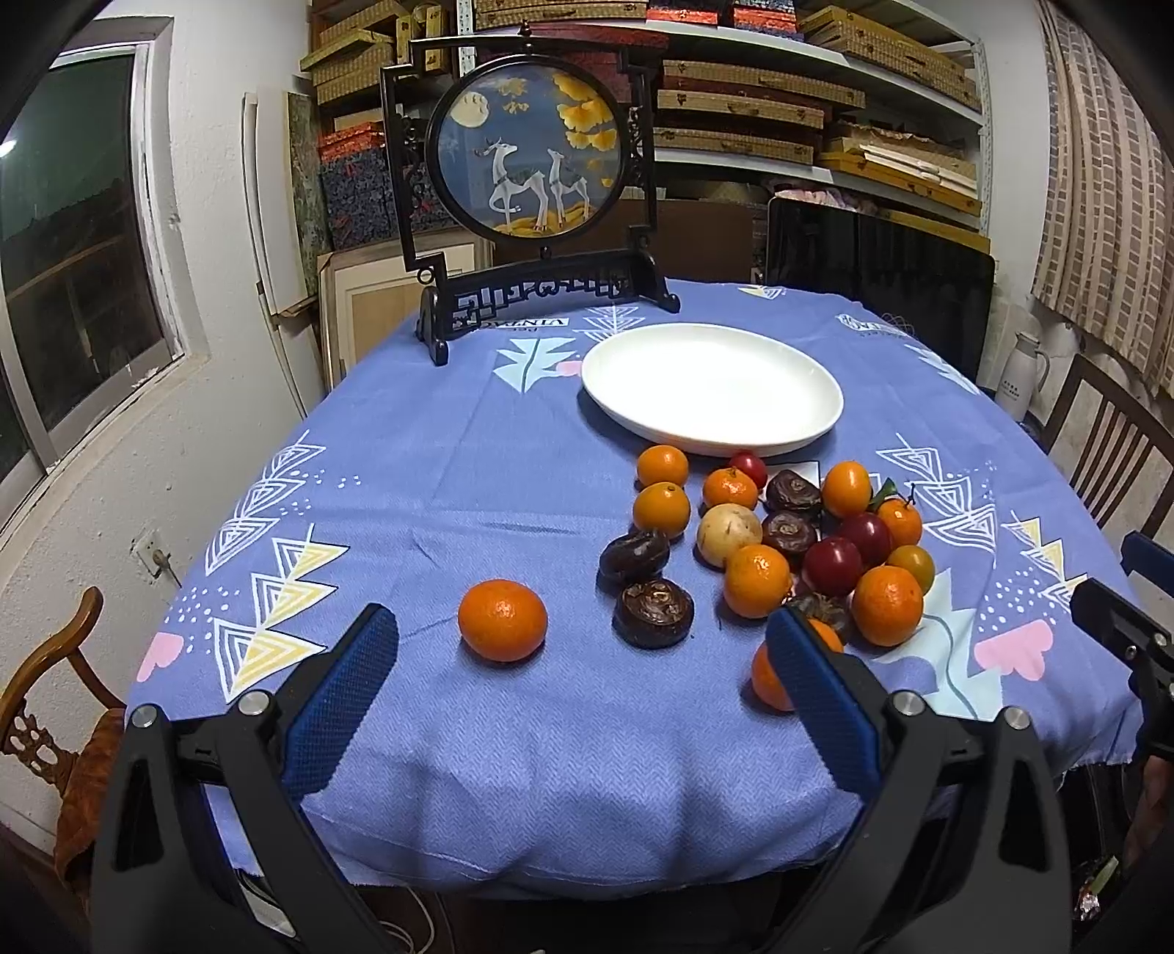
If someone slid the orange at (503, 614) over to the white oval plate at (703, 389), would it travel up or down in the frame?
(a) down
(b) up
b
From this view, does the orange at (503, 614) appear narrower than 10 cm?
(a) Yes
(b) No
a
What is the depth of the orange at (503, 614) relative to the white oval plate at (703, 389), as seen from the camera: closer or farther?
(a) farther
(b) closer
b
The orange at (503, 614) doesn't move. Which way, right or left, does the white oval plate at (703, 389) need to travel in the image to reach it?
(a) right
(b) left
b
